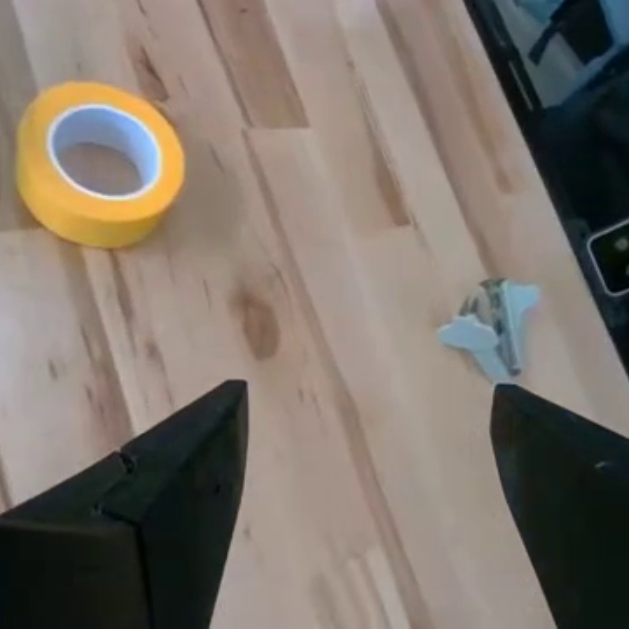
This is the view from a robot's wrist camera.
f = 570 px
[request] to point at the yellow tape roll at column 100, row 161 how must the gripper move in left right and up down
Use inches.
[reply] left by 4.3 and up by 1.4
[request] What is the depth gap between the gripper fingertips and the yellow tape roll at column 100, row 161, along the approach direction only in inches? Just the number.
[reply] 6.1
[request] Is the pale staple remover at column 491, row 327 leftward or rightward of the gripper?
[reply] right
